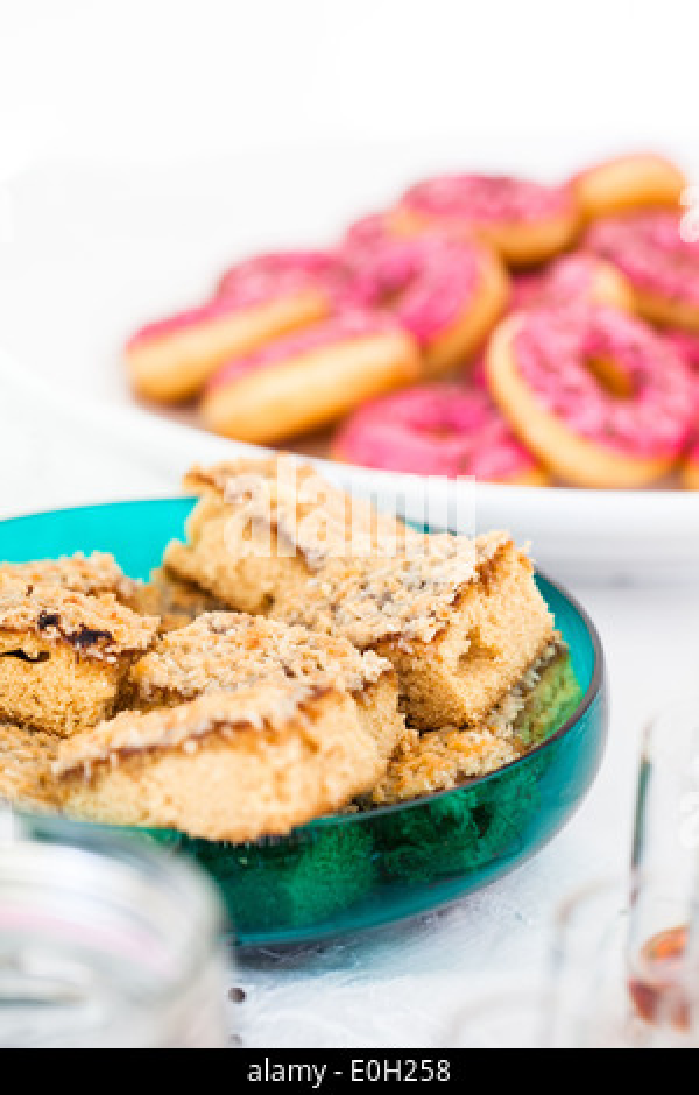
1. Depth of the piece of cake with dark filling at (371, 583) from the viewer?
approximately 48.5 centimetres
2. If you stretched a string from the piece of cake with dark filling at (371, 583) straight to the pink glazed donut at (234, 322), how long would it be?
approximately 29.5 centimetres
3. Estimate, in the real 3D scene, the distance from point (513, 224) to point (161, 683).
approximately 40.9 centimetres
